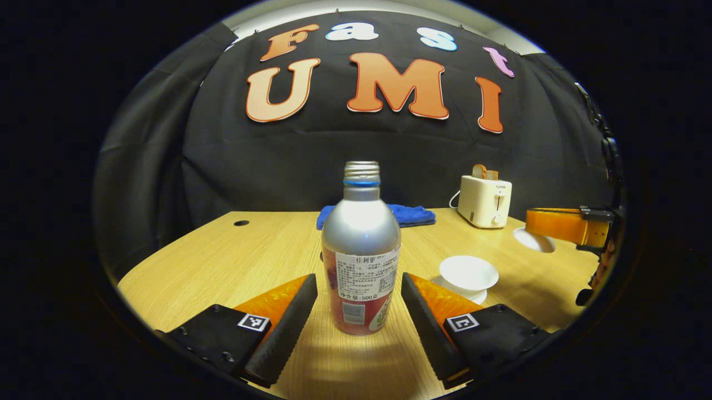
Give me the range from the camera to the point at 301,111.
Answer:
Approximately 50.0cm.
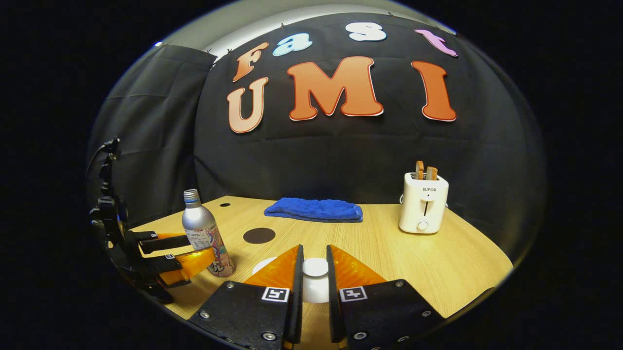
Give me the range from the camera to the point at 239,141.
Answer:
Approximately 74.4cm.
